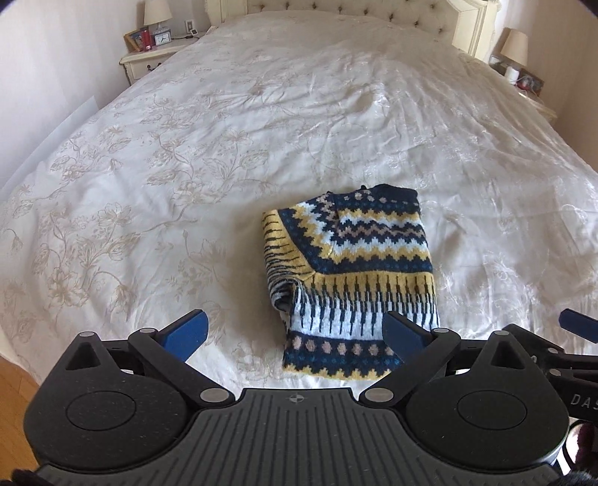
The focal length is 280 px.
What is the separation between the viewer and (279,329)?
29.9cm

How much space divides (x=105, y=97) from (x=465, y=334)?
2.028m

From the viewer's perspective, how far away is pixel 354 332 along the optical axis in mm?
280

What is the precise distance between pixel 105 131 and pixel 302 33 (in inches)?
40.55

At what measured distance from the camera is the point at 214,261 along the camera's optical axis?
353mm

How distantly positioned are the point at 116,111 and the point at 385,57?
39.96 inches

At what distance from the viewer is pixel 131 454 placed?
36 millimetres

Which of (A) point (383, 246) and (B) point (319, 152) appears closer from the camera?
(A) point (383, 246)

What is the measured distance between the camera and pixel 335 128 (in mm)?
544

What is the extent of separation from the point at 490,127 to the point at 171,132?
84.8 cm

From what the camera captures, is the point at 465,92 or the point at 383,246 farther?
the point at 465,92

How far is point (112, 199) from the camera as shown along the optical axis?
410 millimetres

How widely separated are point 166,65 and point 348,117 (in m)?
0.747

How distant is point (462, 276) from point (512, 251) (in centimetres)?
14.4

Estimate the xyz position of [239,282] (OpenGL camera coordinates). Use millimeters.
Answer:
(-68, -41, -333)

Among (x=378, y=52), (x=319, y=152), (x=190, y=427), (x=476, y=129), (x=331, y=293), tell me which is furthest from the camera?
(x=378, y=52)

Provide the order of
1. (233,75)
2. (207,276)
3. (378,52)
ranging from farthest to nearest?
(378,52) → (233,75) → (207,276)

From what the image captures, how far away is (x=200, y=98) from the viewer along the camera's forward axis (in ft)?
2.037

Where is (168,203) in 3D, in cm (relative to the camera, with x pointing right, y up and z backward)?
(-20.7, 7.4, -41.4)

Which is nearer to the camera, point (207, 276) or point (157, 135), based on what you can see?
point (207, 276)

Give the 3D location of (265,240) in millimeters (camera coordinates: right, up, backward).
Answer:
(-37, 11, -344)

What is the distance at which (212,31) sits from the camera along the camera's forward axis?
1.040 metres

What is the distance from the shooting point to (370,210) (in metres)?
0.380
